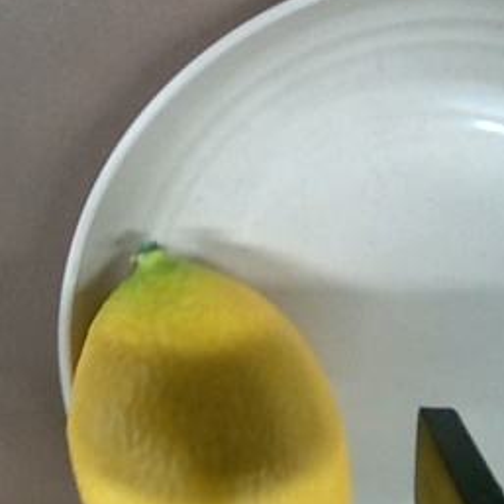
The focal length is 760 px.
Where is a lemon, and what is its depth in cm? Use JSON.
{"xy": [202, 430], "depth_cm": 15.9}
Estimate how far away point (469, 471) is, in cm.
12.4
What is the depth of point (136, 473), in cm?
16.0
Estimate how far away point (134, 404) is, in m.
0.163
